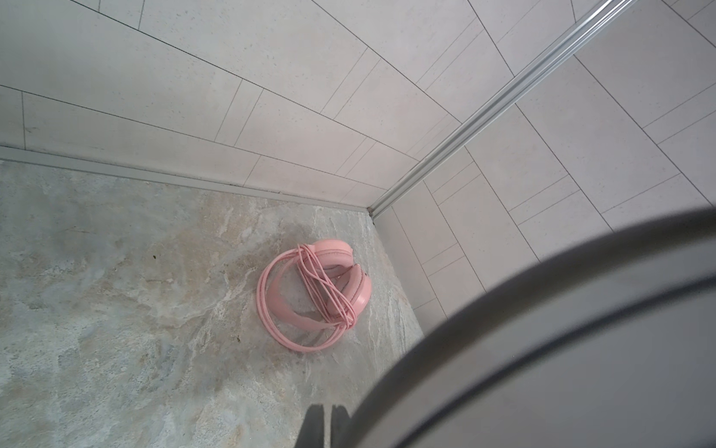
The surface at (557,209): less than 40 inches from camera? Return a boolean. true
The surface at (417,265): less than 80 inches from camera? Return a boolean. true
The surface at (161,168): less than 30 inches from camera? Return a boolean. true
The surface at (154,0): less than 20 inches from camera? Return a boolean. true
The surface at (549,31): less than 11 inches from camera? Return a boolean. false
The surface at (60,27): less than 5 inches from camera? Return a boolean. false
